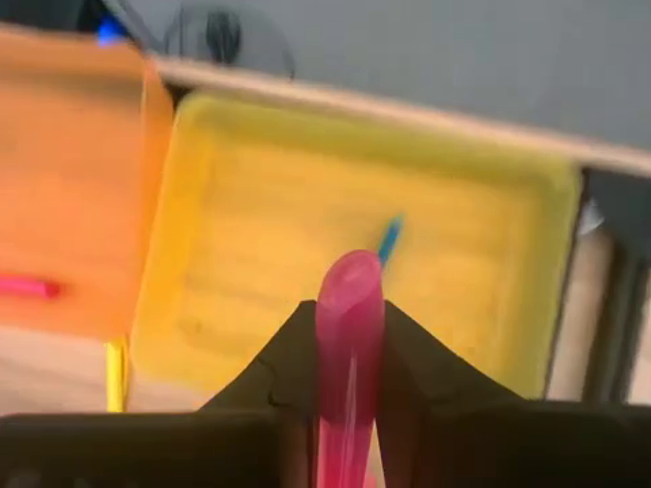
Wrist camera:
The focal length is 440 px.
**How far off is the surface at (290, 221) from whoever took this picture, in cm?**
About 34.1 centimetres.

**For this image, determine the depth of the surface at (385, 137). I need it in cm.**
About 29.0 centimetres.

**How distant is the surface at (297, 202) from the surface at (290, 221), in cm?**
About 1.6 centimetres.

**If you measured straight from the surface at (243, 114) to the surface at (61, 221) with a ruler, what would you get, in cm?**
About 17.6 centimetres.

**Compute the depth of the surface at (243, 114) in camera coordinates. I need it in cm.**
About 29.5 centimetres.

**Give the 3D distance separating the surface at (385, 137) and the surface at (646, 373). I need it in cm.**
About 26.5 centimetres.

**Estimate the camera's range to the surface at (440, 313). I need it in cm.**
About 34.1 centimetres.

